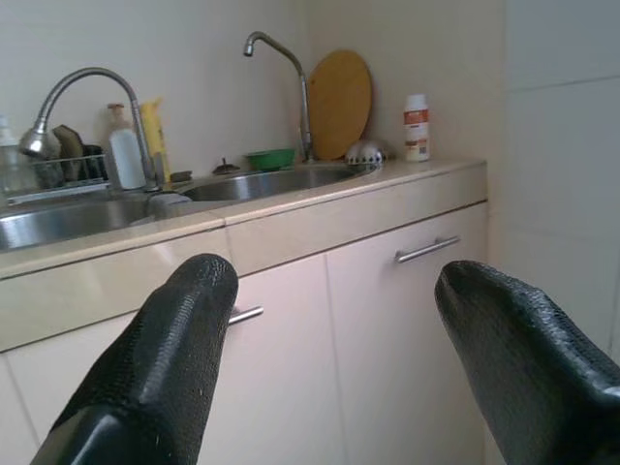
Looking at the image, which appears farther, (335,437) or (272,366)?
(335,437)

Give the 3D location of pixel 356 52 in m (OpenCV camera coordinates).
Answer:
(0.115, -0.459, 0.995)

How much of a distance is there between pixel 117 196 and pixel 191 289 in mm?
884

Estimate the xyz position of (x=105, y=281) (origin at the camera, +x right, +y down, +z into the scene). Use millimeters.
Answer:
(-227, 53, 428)

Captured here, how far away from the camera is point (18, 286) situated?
386 millimetres

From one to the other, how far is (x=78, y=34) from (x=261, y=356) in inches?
31.35

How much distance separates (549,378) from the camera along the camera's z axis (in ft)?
0.197

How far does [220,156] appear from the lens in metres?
1.068

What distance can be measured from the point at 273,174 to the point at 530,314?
98.2 cm

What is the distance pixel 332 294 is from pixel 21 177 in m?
0.691

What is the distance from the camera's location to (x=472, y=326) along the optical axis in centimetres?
8.4

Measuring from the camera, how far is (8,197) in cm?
78.8

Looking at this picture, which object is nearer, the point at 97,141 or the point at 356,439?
the point at 356,439

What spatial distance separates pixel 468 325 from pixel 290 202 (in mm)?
465

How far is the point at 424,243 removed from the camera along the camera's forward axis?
0.716 m

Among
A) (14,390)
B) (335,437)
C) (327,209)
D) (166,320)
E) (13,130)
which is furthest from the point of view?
(13,130)

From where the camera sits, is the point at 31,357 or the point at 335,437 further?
the point at 335,437

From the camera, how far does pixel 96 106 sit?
2.913 feet

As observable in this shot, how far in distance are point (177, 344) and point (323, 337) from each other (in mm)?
583

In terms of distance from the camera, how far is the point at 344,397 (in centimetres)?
68.3

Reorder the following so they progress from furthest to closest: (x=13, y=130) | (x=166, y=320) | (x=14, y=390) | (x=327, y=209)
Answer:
(x=13, y=130), (x=327, y=209), (x=14, y=390), (x=166, y=320)

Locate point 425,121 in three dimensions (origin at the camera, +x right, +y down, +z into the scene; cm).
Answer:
(23.7, -23.2, 81.3)

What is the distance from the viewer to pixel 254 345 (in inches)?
22.00
